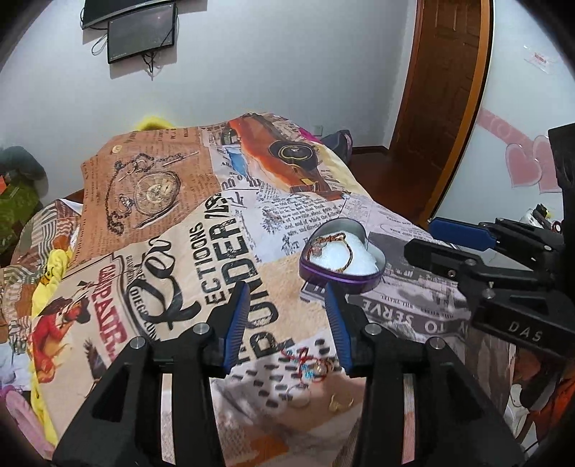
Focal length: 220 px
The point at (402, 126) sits 173.3 centimeters from the camera.
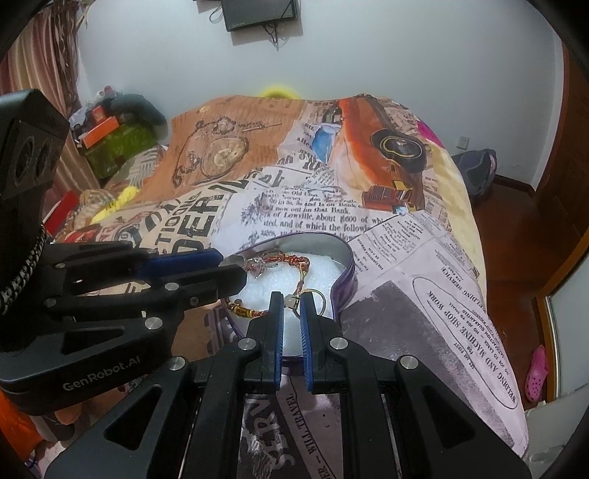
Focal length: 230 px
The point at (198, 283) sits 10.7 centimeters from the camera.
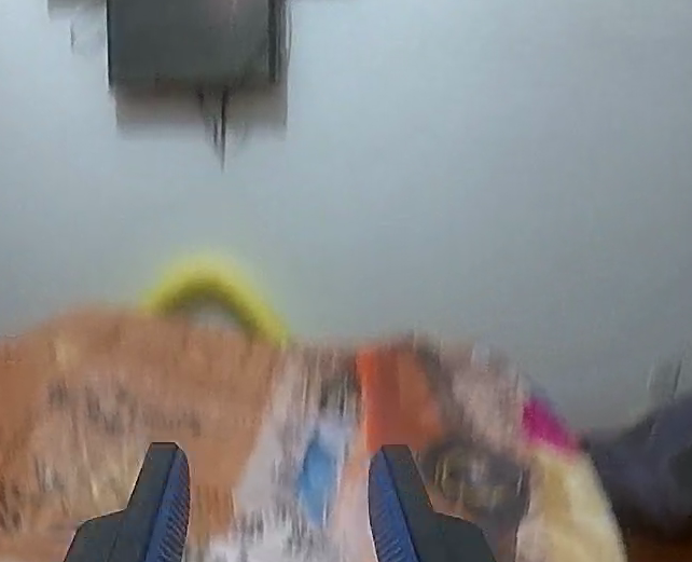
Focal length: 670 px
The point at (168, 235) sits 158.0 centimeters from the camera.
